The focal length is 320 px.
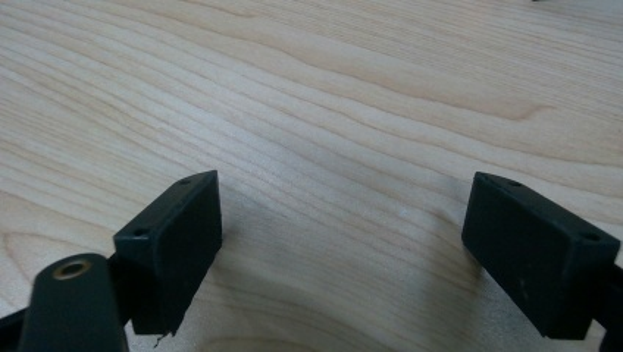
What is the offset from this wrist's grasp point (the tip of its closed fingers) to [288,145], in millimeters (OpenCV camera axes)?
(-17, -18, 6)

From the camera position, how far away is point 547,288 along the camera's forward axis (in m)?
0.06

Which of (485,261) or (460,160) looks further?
(460,160)

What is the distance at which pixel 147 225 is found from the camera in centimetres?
6.2

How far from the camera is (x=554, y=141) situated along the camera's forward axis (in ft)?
0.39

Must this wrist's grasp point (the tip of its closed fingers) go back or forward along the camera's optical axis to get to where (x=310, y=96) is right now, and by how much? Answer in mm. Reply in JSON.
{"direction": "forward", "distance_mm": 18}

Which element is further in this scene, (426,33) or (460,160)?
(426,33)

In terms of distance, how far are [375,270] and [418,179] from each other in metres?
0.04

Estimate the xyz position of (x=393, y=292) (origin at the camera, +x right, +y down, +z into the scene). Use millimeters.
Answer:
(24, 35, 94)

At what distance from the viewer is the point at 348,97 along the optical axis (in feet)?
0.42

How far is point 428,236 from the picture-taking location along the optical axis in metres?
0.10

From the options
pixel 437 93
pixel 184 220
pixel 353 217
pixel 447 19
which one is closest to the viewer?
pixel 184 220

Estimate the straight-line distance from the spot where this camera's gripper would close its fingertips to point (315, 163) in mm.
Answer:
13

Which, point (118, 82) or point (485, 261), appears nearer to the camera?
point (485, 261)

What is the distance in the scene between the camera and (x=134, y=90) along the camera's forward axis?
0.13m

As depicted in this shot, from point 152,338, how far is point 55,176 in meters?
0.07

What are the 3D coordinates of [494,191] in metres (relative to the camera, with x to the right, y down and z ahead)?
(0.045, 0.004, 0.078)

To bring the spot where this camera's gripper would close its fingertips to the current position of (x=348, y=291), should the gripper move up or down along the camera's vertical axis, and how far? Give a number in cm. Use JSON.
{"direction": "down", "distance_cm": 2.8}

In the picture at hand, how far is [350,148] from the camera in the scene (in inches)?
4.64

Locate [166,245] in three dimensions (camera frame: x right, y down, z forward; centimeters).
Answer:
(-2.8, 1.4, 6.3)

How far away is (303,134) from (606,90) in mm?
126

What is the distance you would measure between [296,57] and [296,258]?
88 millimetres

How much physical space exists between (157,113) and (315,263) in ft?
0.28

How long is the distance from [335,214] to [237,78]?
0.07m

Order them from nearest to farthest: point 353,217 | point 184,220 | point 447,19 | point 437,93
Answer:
point 184,220 → point 353,217 → point 437,93 → point 447,19

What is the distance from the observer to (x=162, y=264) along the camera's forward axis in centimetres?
6.1

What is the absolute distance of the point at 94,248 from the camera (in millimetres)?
101
